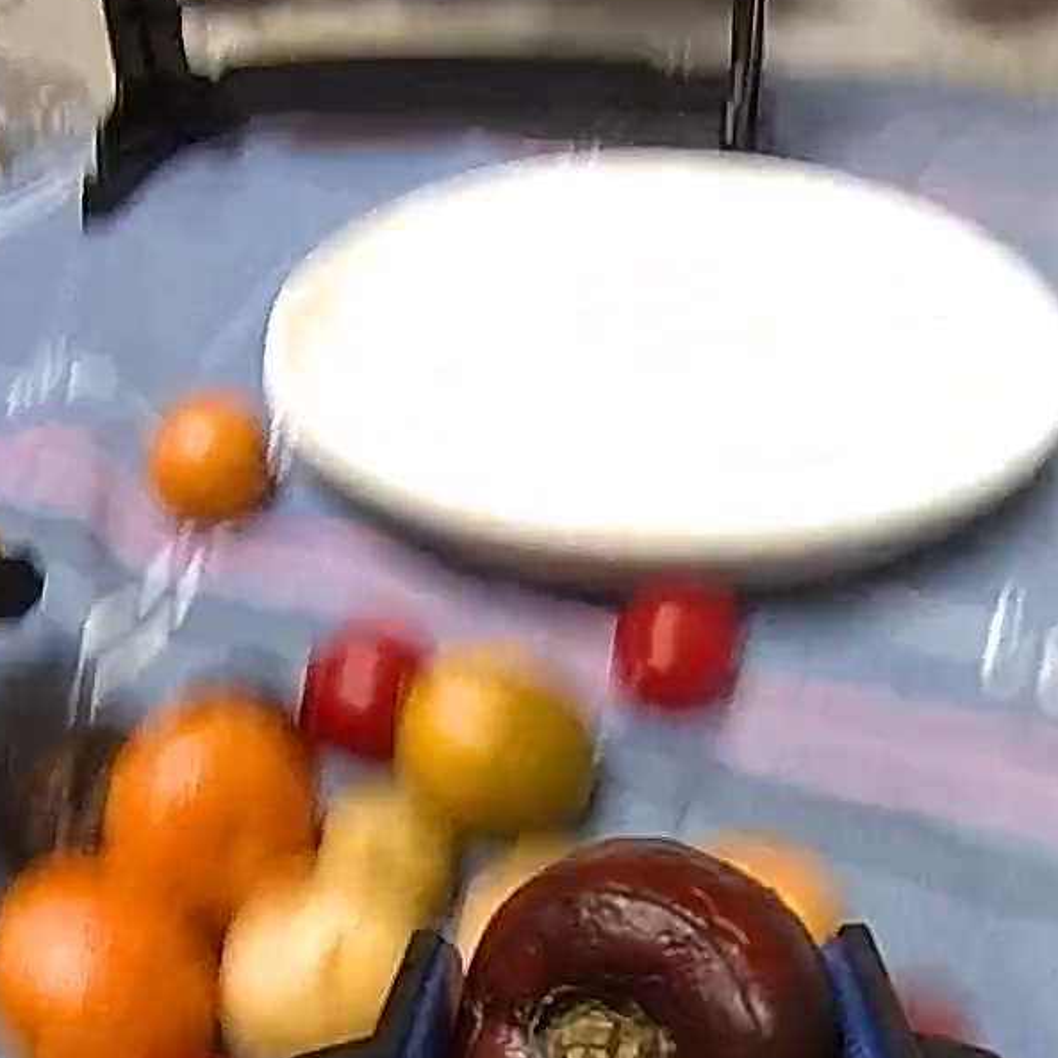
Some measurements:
Taking depth into account, the red cherry tomato at pixel x=677, y=648 and the white oval plate at pixel x=735, y=366 are 152 millimeters apart.
Side to side, the width of the red cherry tomato at pixel x=677, y=648 is about 27 millimeters.
Comparing how far the white oval plate and the red cherry tomato at pixel x=677, y=648 are from the camera, the nearer is the red cherry tomato.
